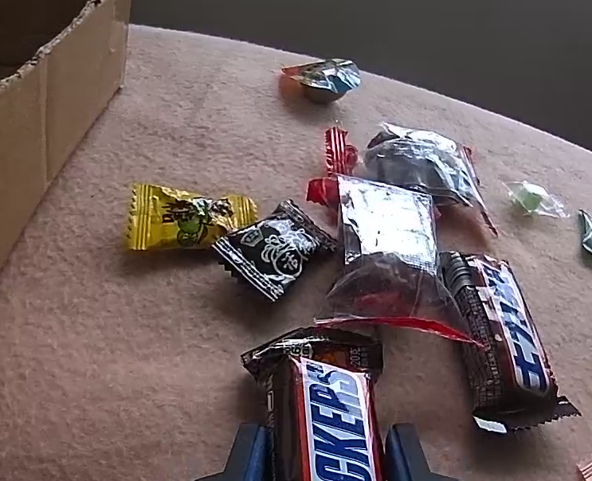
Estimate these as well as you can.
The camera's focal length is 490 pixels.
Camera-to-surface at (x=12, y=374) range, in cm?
12.0

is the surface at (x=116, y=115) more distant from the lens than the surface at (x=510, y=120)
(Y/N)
N

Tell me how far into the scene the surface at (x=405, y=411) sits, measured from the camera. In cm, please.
14.3

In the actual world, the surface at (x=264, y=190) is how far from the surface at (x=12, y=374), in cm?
12.2

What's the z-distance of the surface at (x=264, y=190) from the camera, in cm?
20.4

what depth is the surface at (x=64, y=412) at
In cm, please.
11.7

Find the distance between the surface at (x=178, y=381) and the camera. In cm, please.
13.3

